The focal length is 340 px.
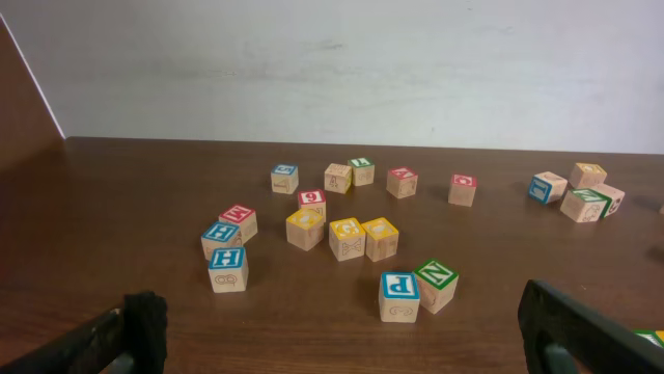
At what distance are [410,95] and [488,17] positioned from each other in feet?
0.519

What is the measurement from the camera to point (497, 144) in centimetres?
60.4

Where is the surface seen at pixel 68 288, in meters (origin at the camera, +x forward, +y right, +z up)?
(0.314, -0.249, -0.095)

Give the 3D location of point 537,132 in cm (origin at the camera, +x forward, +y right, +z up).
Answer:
(58.8, 36.1, 9.7)

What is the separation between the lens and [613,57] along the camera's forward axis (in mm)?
522

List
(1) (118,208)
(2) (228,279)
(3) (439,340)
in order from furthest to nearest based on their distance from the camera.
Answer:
1. (1) (118,208)
2. (2) (228,279)
3. (3) (439,340)

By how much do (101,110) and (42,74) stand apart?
4.07 inches

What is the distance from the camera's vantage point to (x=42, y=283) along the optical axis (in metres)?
0.319

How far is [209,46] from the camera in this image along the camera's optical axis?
54.1 cm

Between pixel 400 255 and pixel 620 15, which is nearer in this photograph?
pixel 400 255

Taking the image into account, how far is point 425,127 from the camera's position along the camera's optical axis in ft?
1.947

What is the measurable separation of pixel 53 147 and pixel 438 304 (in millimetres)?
685

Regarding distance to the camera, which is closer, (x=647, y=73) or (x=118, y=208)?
(x=118, y=208)

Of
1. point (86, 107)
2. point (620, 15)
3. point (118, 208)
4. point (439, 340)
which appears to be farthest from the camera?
point (86, 107)

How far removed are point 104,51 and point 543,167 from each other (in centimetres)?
74.7

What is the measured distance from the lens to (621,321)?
288 mm

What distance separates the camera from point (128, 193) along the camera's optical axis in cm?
46.0

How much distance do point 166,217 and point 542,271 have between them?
42.8 centimetres

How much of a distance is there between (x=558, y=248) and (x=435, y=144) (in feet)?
0.938

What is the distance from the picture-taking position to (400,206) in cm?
44.4

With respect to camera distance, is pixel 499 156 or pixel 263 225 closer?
pixel 263 225

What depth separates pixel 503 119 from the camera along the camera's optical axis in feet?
1.905

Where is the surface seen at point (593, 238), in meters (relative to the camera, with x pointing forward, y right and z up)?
(0.390, 0.306, -0.059)
